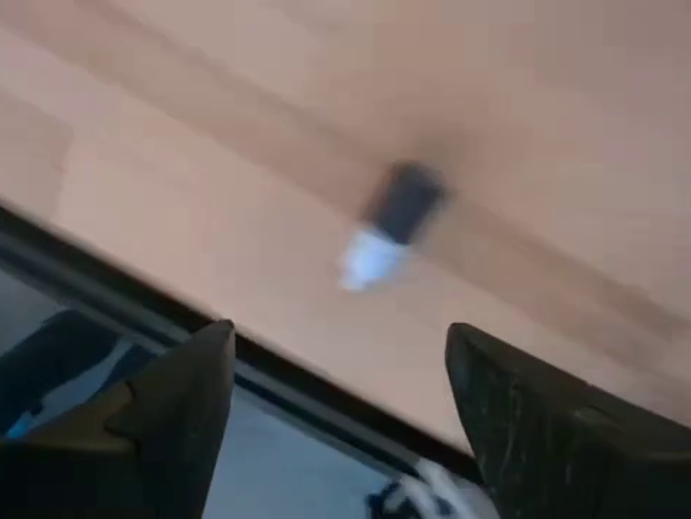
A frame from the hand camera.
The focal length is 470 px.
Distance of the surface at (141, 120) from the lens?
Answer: 16.6 cm
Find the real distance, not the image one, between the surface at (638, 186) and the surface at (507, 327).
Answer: 6.5 cm
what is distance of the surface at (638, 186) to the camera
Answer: 15.9 cm
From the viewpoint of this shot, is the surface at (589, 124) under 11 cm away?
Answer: No
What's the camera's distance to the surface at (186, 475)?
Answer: 7.3 cm
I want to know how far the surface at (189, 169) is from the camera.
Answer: 17.2 cm
